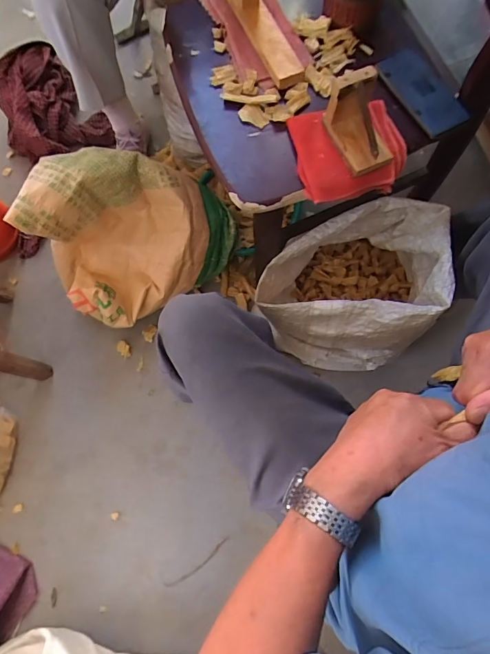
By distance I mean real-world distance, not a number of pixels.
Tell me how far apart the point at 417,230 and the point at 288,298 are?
28.7cm

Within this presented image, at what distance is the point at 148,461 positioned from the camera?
90.9 centimetres

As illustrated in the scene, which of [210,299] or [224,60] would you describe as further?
[224,60]

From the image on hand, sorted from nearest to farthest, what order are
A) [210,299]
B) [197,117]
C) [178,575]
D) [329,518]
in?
[329,518] → [210,299] → [197,117] → [178,575]

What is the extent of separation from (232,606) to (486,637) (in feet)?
0.52

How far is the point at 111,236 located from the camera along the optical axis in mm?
889

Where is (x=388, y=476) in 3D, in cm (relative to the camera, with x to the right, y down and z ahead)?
(10.5, 10.9, 29.1)

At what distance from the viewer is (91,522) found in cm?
87.4

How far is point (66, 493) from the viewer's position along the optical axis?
0.88m

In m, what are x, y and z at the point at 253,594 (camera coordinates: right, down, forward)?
(0.006, 0.178, 0.265)

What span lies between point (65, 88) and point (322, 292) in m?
0.95

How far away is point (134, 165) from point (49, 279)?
48.4cm

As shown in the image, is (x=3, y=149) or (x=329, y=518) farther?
(x=3, y=149)

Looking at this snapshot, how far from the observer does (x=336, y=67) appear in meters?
0.65

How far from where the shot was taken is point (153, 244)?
0.86 metres

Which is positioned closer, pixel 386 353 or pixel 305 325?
pixel 305 325

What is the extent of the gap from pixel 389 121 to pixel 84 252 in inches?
26.52

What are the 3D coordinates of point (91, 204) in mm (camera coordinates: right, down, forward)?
(-282, -225, 729)

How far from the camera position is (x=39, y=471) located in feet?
2.94

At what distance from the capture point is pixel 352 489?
0.28 meters

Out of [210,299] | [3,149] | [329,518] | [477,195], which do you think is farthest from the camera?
[3,149]

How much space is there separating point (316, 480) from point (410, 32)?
0.80m

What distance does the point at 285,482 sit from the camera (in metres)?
0.47
